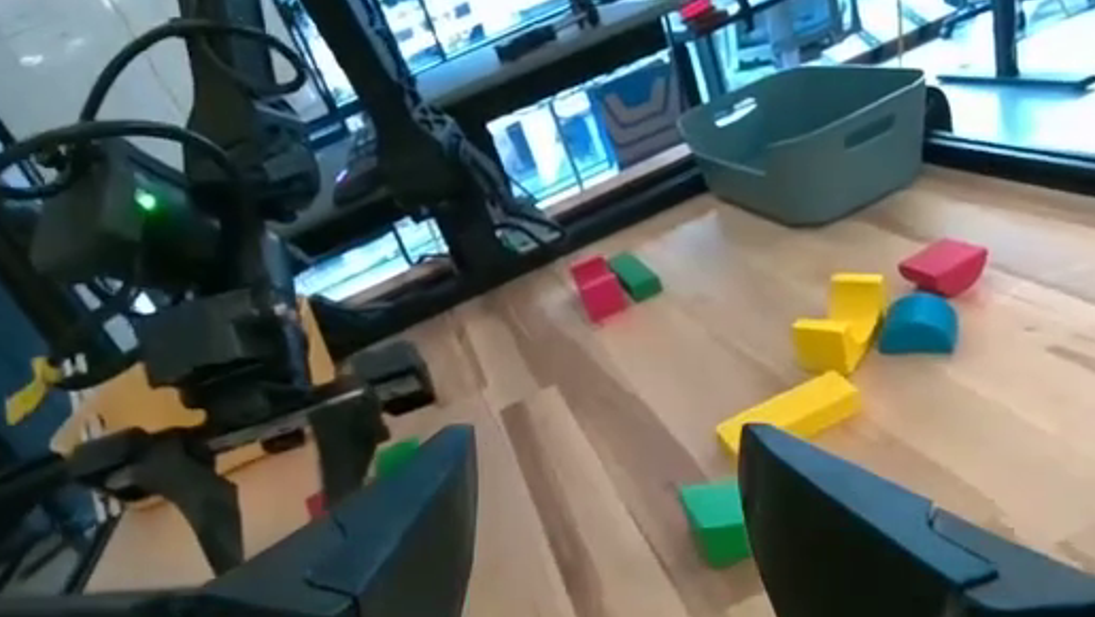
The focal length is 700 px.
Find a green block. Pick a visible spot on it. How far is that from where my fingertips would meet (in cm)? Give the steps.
Where the fingertips would meet: at (618, 452), depth ~ 10.9 cm
Green block: at (711, 501), depth ~ 30.9 cm
Ahead = object depth - fingertip depth = 30.9 - 10.9 = 20.0 cm
Right of the fingertips ~ 6.1 cm
Down from the fingertips ~ 5.6 cm
Distance = sqrt(ahead**2 + right**2 + down**2) = sqrt(20.0**2 + 6.1**2 + 5.6**2) = 21.6 cm
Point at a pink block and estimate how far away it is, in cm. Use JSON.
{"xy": [942, 269], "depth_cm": 40.2}
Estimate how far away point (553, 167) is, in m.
3.559
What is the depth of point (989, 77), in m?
2.925
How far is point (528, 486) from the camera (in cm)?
40.2
